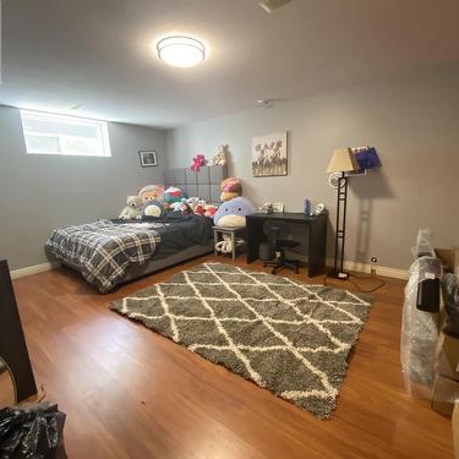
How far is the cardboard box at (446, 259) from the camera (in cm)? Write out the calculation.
Opposite edges: (445, 247), (445, 269)
True size ~ 18.0 cm
Apparent size = 269 - 247 = 22 px
Focal length ~ 240 px
Depth = focal length * true size / apparent size = 240 * 18.0 / 22 = 196.4 cm
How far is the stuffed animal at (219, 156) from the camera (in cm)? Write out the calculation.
Opposite edges: (222, 144), (222, 165)
True size ~ 35.0 cm
Apparent size = 165 - 144 = 21 px
Depth = focal length * true size / apparent size = 240 * 35.0 / 21 = 400.0 cm
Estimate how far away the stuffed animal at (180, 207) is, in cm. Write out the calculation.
Opposite edges: (169, 206), (191, 206)
True size ~ 36.5 cm
Apparent size = 191 - 169 = 22 px
Depth = focal length * true size / apparent size = 240 * 36.5 / 22 = 398.2 cm
